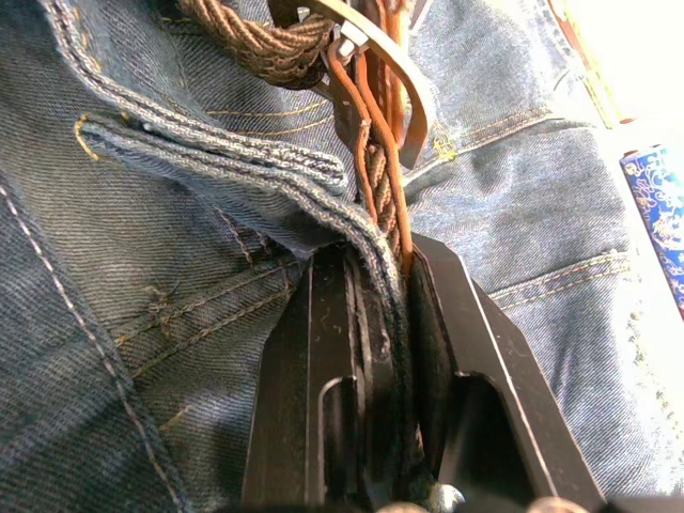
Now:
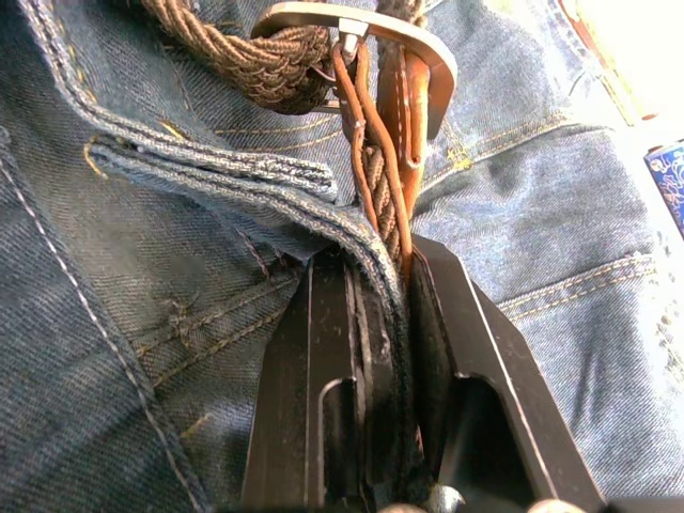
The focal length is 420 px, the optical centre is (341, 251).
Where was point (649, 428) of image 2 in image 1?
[617, 420]
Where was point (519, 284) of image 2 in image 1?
[499, 279]
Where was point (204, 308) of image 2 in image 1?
[185, 295]
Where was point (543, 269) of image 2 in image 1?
[522, 264]
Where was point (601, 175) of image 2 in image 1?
[581, 173]
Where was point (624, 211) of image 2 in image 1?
[603, 208]
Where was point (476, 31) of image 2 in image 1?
[465, 20]
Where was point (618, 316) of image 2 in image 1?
[593, 312]
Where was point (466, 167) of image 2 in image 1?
[450, 158]
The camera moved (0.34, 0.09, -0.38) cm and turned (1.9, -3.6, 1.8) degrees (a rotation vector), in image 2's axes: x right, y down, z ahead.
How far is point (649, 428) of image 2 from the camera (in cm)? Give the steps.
Same point in image 1: (617, 420)
Lens distortion: small
Corrected for the turn = (617, 420) rotated by (-1.9, 3.6, -1.8) degrees = (667, 435)
Disparity in x = 667 - 649 = 18 px
Pixels from centre = 667 - 341 = 326 px
Depth = (focal length · move right - pixels from centre · move ahead) / disparity = (420 · 0.34 - 326 · (-0.38)) / 18 = (142.8 - (-123.88)) / 18 = 266.68 / 18 = 14.8 cm
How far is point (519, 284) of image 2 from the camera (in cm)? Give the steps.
Same point in image 1: (499, 279)
Lens distortion: small
Corrected for the turn = (499, 279) rotated by (-1.9, 3.6, -1.8) degrees = (531, 288)
Disparity in x = 531 - 519 = 12 px
Pixels from centre = 531 - 341 = 190 px
Depth = (focal length · move right - pixels from centre · move ahead) / disparity = (420 · 0.34 - 190 · (-0.38)) / 12 = (142.8 - (-72.2)) / 12 = 215 / 12 = 17.9 cm
